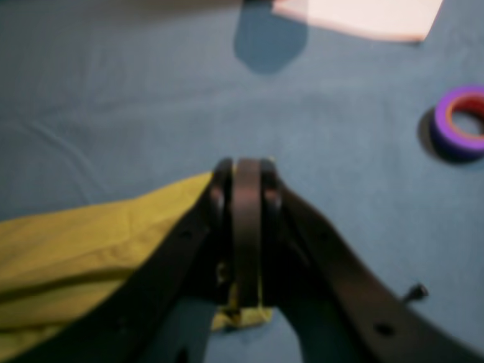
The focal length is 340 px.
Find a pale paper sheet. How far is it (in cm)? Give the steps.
Position in the image: (366, 6)
Opposite edges: (272, 9), (438, 9)
Span in the image = 438 - 272 = 166 px
Real span ≈ 13.9 cm
Distance from the camera = focal length × real span / span in the image = 340 × 13.9 / 166 = 28.5 cm
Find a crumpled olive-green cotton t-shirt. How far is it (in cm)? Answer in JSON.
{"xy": [11, 270], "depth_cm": 23.8}
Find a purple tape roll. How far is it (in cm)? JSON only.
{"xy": [473, 122], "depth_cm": 24.3}
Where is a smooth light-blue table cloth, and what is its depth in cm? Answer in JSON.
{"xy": [105, 102], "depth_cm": 29.9}
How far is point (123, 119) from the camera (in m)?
0.290
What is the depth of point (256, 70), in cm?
28.7
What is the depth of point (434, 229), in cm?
22.8
